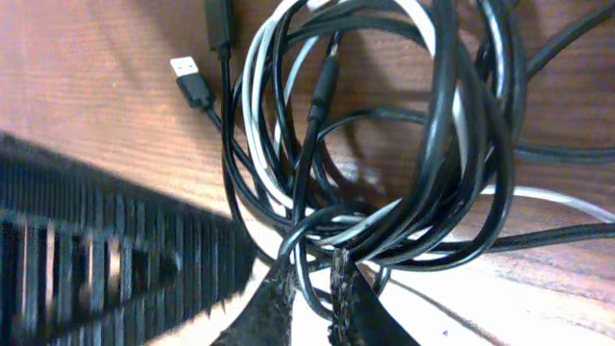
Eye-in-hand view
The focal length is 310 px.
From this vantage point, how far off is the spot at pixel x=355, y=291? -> It's 69 mm away.
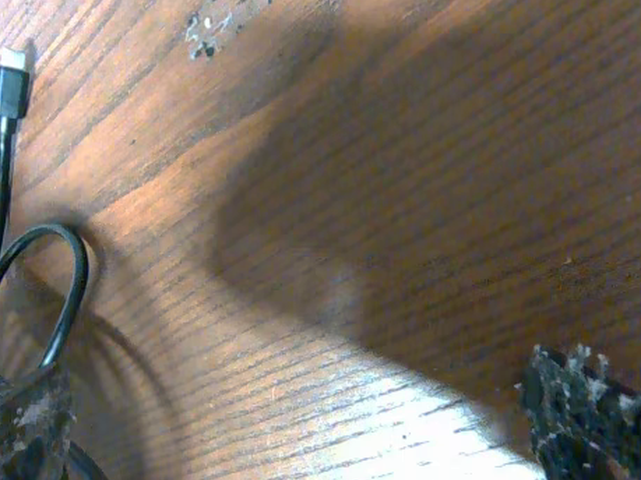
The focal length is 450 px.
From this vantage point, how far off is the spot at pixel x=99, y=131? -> It's 152 mm away.
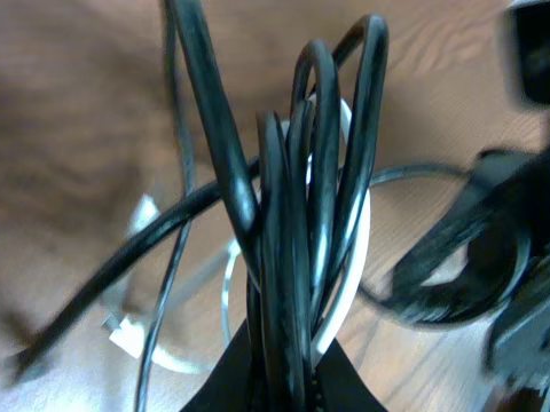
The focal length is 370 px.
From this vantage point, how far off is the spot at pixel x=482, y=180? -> It's 144 mm away.
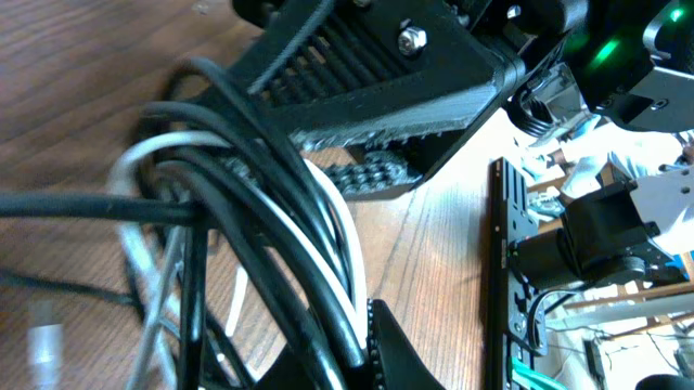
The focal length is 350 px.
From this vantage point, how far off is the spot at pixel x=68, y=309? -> It's 188 mm away.
